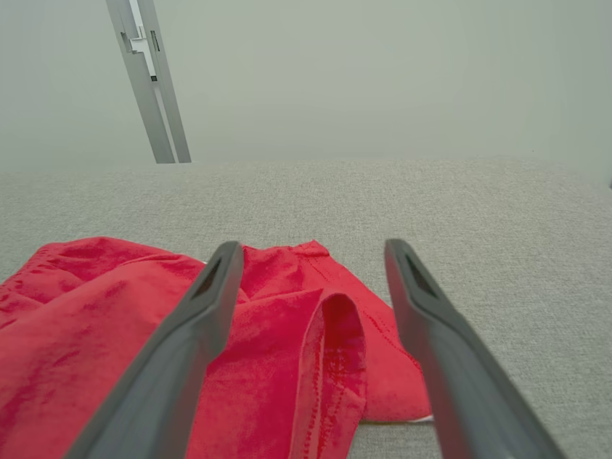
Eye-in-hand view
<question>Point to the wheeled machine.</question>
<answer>not in this picture</answer>
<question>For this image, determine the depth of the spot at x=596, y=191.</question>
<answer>approximately 37.8 centimetres</answer>
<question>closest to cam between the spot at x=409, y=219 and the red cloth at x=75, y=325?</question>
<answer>the red cloth at x=75, y=325</answer>
